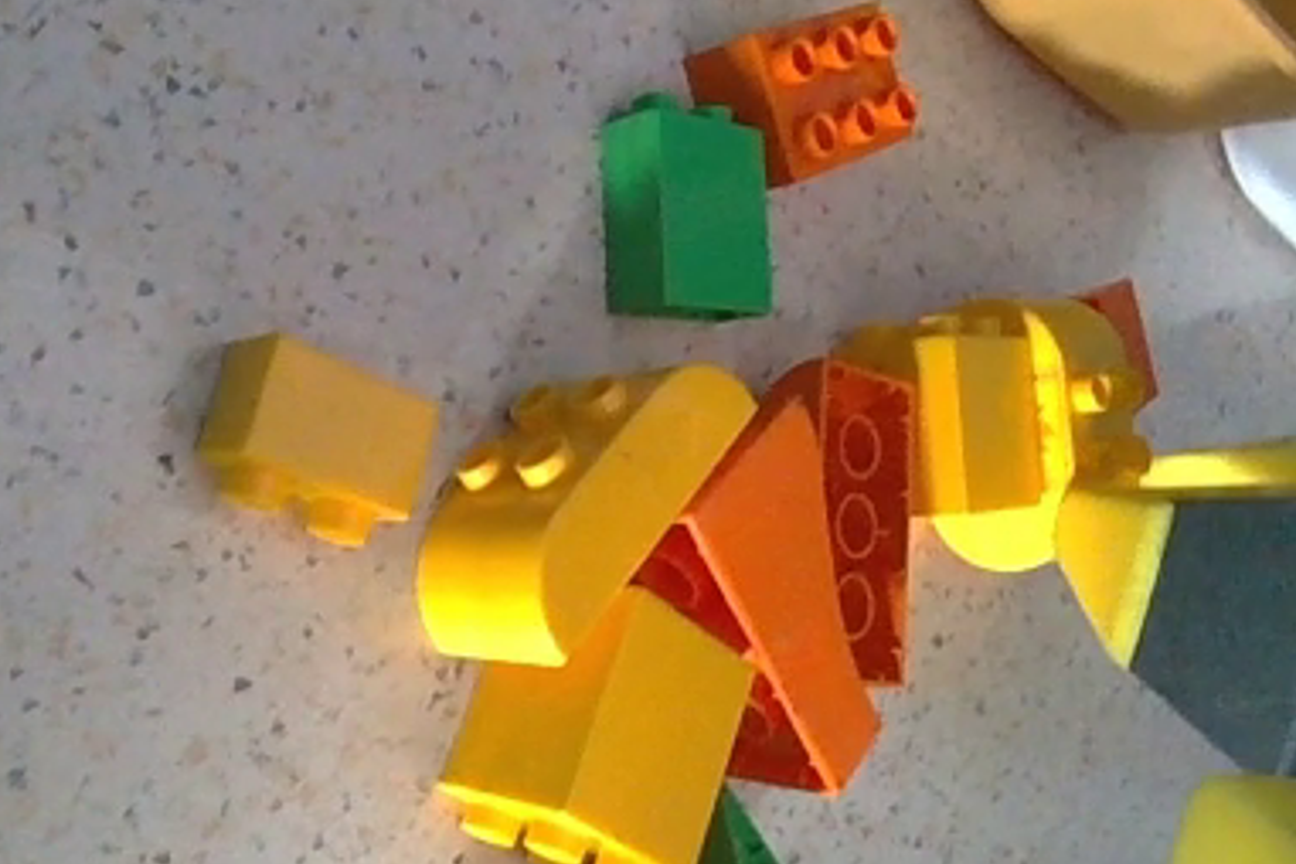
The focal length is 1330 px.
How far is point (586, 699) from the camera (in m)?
0.207
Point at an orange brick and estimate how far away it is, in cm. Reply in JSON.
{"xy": [814, 83], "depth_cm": 27.5}
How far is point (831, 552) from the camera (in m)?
0.261
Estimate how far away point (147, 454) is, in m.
0.196
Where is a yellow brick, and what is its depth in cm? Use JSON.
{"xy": [307, 430], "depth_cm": 19.5}
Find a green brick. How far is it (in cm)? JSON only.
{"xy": [685, 168], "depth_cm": 25.4}
